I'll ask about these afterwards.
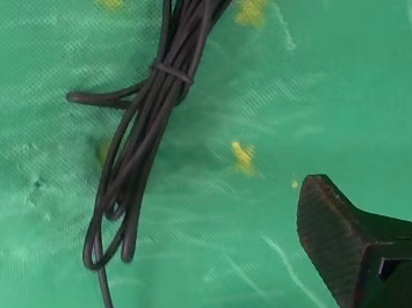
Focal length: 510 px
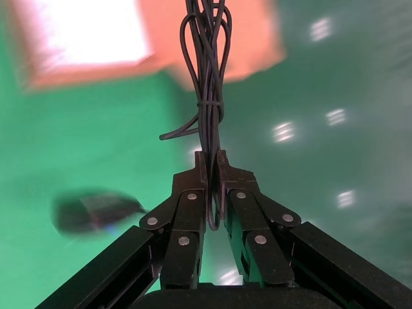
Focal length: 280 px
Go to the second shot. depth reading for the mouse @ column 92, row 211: 15.0 inches
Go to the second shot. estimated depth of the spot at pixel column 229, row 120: 20.9 inches
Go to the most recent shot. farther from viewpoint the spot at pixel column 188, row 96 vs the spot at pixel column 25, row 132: the spot at pixel column 188, row 96
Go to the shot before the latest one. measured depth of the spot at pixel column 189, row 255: 8.4 inches
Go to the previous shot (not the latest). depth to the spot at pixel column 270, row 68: 8.2 inches
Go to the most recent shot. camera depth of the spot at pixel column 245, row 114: 22.1 inches
